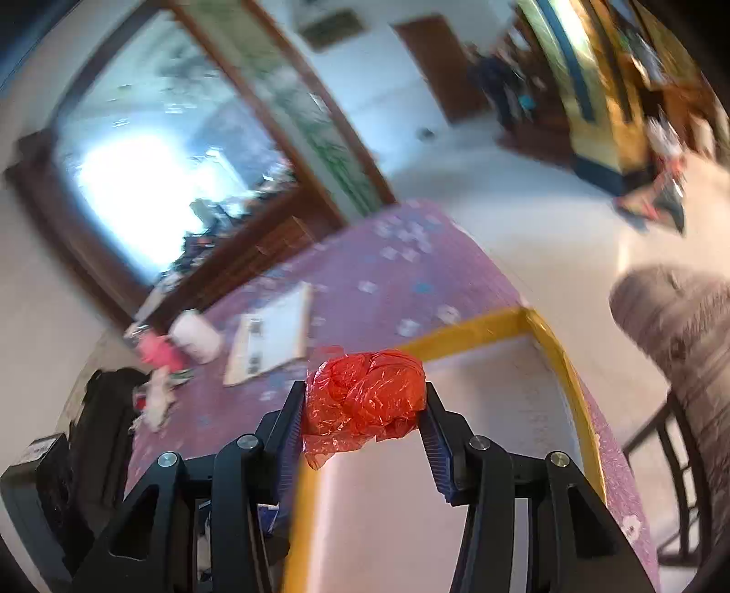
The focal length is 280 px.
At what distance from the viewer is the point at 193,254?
1170 mm

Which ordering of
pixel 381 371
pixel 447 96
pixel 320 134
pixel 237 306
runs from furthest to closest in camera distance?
pixel 447 96 → pixel 320 134 → pixel 237 306 → pixel 381 371

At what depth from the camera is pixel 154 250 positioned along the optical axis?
132.5cm

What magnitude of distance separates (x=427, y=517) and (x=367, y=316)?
0.28m

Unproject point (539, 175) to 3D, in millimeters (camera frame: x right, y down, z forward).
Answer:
(1374, -1066, 1630)

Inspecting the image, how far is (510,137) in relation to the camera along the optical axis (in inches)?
84.68

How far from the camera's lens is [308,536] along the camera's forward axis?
187 mm

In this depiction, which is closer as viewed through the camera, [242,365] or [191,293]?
[242,365]

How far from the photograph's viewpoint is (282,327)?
19.29 inches

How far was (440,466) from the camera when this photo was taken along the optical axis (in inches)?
2.91

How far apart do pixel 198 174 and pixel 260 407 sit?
56.32 inches

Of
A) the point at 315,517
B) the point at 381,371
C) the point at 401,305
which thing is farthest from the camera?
the point at 401,305

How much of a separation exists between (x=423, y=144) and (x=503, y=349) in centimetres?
406.4

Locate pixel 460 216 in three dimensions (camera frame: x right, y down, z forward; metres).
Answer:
(0.700, -0.690, 1.794)

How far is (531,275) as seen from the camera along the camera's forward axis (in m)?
1.17

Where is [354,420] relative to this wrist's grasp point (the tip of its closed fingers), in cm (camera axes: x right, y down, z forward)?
(-0.3, 0.1, -3.3)

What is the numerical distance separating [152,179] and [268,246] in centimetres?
88.0

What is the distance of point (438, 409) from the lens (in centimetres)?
9.2

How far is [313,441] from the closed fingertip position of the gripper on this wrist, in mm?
38

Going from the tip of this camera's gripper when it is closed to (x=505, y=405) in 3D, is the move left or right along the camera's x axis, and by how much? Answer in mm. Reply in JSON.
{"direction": "right", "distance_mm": 121}

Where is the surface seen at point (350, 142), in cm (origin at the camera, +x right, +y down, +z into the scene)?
(-4.1, -74.8, 104.9)

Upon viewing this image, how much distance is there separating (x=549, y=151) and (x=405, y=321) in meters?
2.42

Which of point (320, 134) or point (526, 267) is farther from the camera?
point (526, 267)

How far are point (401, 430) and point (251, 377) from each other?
0.40 m

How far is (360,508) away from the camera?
0.690 ft

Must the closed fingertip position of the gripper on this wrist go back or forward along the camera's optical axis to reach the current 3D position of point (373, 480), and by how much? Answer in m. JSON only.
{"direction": "forward", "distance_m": 0.096}

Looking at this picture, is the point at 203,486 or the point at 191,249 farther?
the point at 191,249
